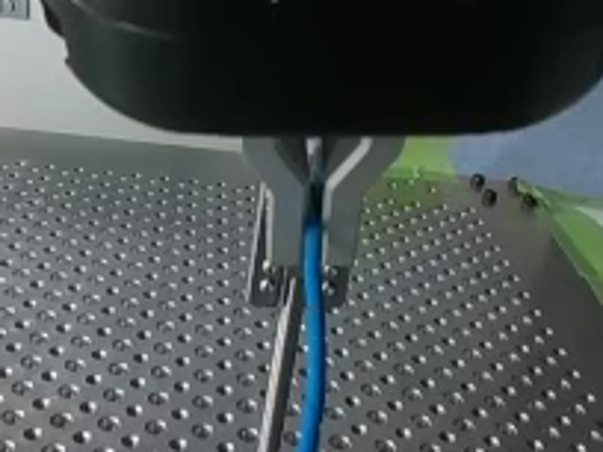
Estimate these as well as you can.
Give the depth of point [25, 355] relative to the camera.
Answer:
412 mm
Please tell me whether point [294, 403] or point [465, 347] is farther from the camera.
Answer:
Point [465, 347]
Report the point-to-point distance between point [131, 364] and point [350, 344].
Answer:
116 mm
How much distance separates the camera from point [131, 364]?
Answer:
419 mm
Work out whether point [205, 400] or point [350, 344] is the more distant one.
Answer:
Point [350, 344]
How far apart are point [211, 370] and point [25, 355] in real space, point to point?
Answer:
87 mm
